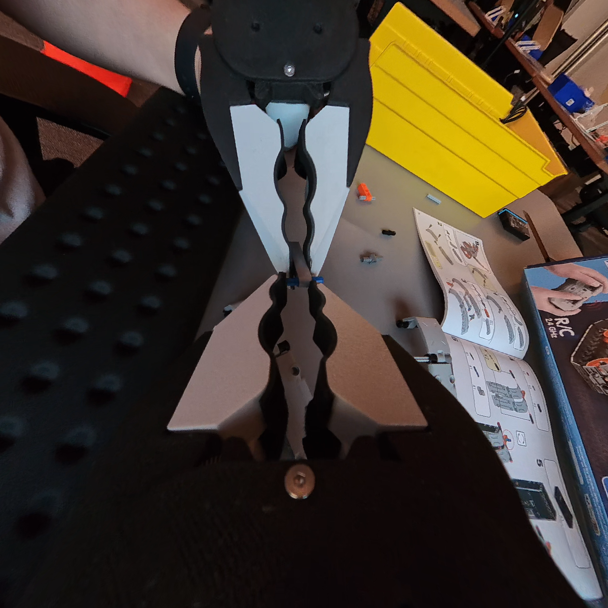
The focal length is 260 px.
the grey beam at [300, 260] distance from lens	16.1 cm.
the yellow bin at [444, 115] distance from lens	31.1 cm.
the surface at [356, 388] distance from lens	7.4 cm.
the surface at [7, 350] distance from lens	10.5 cm.
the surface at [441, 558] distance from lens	4.1 cm.
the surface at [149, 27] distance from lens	18.8 cm.
